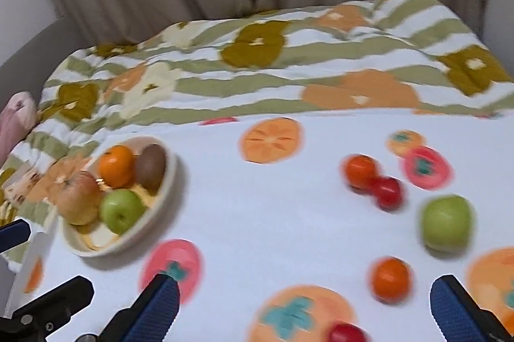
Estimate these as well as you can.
Q1. At which pixel can you see the loose green apple, and how far away, in centimetres?
A1. <446, 224>, 22.9 centimetres

Q2. At which pixel can you see an orange-red tomato, and how far away, in centimetres?
A2. <361, 171>, 29.6 centimetres

Q3. How far into the scene is the small orange fruit @ <391, 278>, counting from the camera (centimetres)?
A3. 22.4 centimetres.

